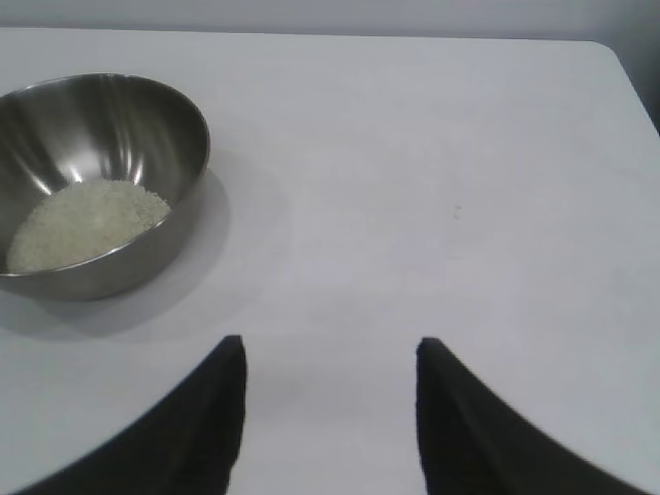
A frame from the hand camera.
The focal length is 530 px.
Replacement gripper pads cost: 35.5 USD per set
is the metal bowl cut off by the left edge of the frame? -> Yes, the left edge of the frame cuts off part of the bowl.
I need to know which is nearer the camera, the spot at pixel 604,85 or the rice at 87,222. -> The rice at 87,222.
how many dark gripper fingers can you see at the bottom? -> There are two dark gripper fingers.
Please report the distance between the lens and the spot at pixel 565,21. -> Around 626 millimeters.
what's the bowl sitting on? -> A plain white tabletop
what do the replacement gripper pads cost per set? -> 35.5 USD
